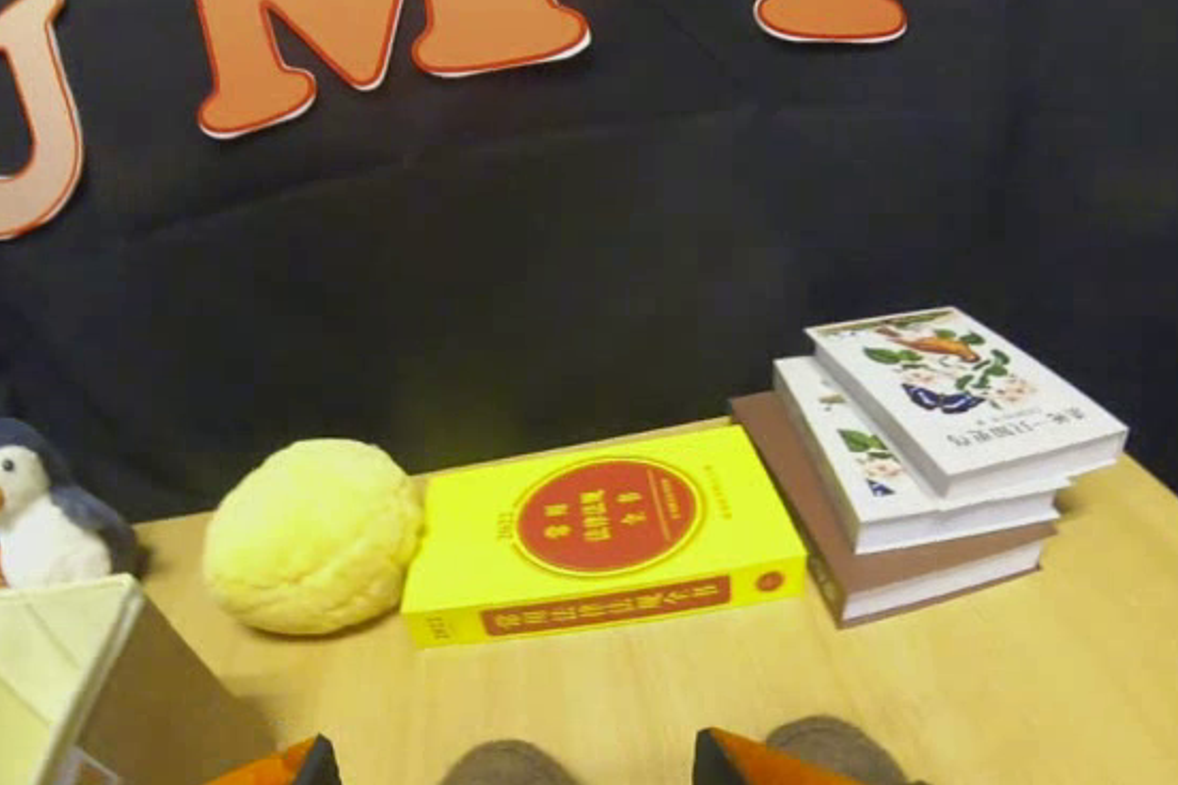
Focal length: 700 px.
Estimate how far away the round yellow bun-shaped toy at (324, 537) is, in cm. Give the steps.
Actual span ≈ 14.3 cm
Opposite edges: (205, 537), (417, 537)
Apparent span = 417 − 205 = 212 px
Depth = focal length × actual span ÷ apparent span = 700 × 14.3 ÷ 212 = 47.2 cm
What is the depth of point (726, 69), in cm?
48.7
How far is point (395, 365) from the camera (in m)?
0.667
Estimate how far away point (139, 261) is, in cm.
61.6
